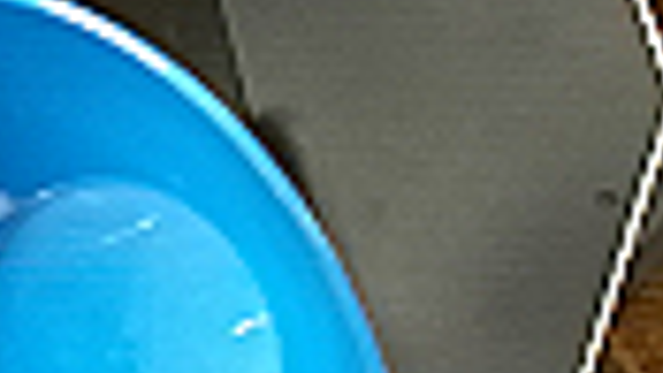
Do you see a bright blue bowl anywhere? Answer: Yep
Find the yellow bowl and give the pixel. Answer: I can't answer that: there isn't a yellow bowl in the photo.
